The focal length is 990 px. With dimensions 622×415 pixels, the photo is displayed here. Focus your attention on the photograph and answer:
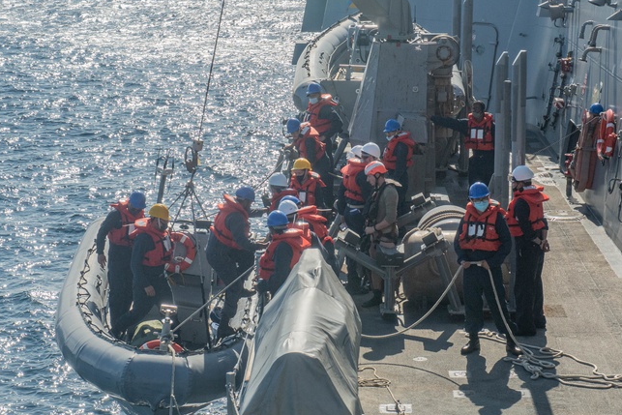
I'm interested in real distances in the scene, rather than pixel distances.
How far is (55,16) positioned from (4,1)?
21.4ft

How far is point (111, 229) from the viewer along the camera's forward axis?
11747mm

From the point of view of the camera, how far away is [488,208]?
9.04m

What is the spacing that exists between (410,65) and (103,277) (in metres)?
4.97

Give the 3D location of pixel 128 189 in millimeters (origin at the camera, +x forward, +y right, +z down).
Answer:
(25743, -4780, -479)

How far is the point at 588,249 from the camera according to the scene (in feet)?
41.3

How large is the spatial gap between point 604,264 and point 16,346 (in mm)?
10718

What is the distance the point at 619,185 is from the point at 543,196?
3.45 m

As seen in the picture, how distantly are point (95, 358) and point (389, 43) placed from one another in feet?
18.7

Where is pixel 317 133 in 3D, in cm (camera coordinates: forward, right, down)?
(1357, 9, -101)

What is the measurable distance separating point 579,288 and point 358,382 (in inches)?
158

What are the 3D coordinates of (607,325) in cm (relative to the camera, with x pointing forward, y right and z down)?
(1007, 296, 118)

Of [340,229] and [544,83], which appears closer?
[340,229]

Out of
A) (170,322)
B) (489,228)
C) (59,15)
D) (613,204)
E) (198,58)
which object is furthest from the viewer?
(59,15)

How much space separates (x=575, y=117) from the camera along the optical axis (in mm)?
16148

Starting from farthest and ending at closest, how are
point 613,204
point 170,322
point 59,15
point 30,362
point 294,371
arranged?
1. point 59,15
2. point 30,362
3. point 613,204
4. point 170,322
5. point 294,371

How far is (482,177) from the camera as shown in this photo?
13693mm

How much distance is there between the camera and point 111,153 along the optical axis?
29229mm

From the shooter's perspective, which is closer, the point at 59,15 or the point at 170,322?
the point at 170,322

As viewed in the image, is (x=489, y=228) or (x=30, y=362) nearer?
(x=489, y=228)

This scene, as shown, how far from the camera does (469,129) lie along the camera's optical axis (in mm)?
13312

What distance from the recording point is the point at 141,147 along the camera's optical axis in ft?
98.0

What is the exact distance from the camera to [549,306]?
34.6 feet
